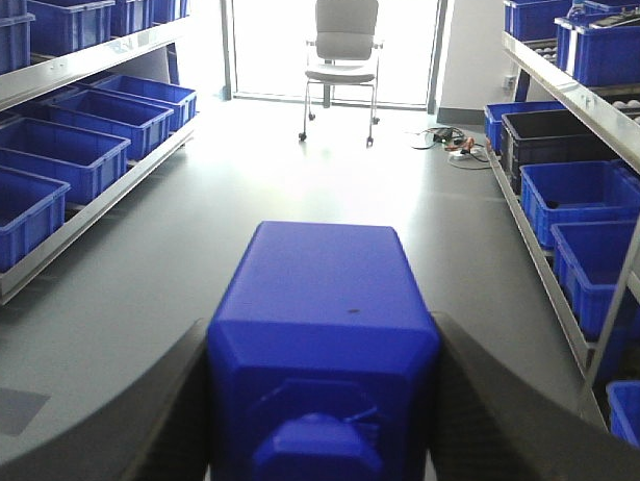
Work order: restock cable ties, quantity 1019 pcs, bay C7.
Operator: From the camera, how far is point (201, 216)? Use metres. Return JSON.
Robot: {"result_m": 2.41}
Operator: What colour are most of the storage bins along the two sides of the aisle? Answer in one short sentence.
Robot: Most of the bins are blue.
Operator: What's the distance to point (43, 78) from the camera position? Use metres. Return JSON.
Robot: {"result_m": 1.64}
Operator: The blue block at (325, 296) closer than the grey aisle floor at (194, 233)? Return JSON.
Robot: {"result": true}
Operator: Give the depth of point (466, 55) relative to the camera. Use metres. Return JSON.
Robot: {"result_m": 3.69}
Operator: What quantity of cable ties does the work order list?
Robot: 1019 pcs
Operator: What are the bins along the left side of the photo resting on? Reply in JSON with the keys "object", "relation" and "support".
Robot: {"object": "bins", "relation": "on", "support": "shelves"}
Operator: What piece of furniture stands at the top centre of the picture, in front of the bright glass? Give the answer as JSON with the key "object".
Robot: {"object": "chair"}
